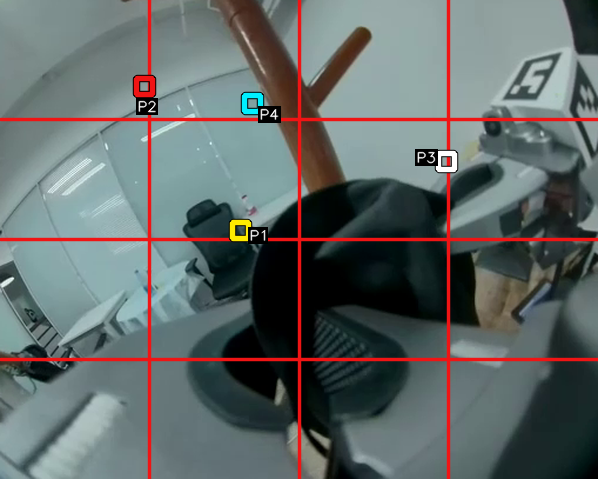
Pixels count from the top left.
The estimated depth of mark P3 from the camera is 1.14 m.
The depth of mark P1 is 1.90 m.
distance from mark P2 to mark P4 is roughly 1.26 m
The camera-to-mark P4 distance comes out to 1.64 m.
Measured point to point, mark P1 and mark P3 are 2.10 m apart.
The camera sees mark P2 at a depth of 1.04 m.
